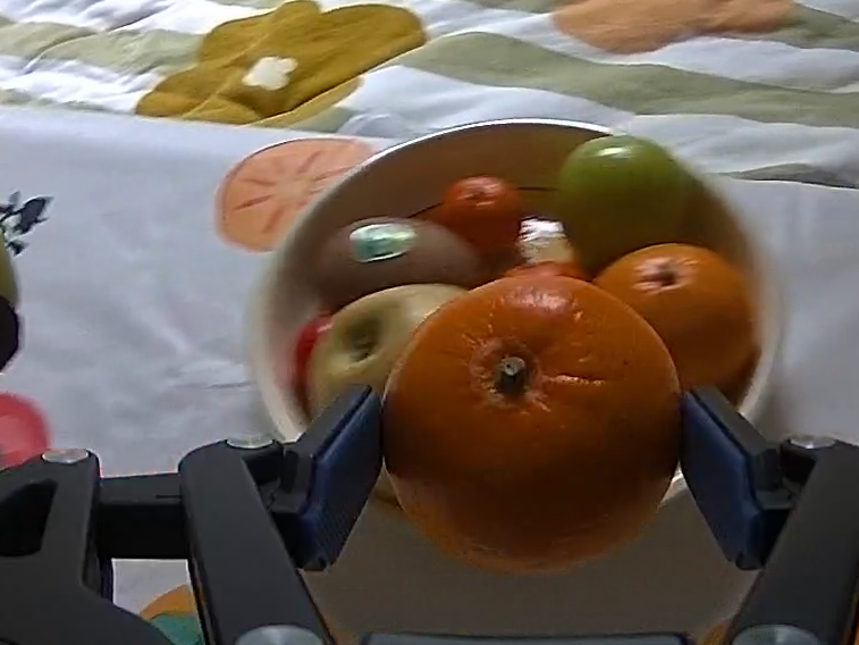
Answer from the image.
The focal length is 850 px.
Which is further into the scene, the bowl at (389, 583) or the orange at (528, 428)?
The bowl
Before I do anything, I need to know how wide the orange at (528, 428) is.
Approx. 1.8in
